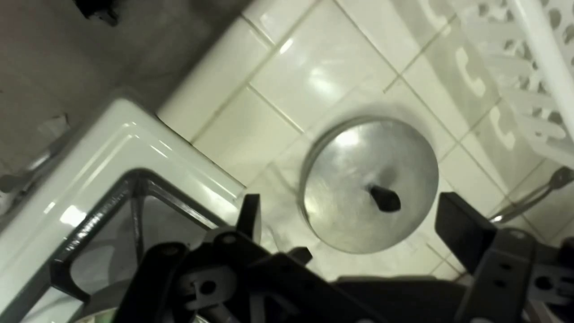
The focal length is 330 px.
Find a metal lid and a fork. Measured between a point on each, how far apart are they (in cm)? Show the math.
Metal lid: at (363, 152), depth: about 33.5 cm
Fork: at (522, 206), depth: about 42.0 cm
Gap across the image: about 23.1 cm
Depth gap = 42.0 - 33.5 = 8.5 cm
Total distance = sqrt(gap across the image^2 + depth gap^2) = sqrt(23.1^2 + 8.5^2) = 24.6 cm
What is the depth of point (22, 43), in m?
1.09
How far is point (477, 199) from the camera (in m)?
0.41
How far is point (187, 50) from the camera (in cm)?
116.6
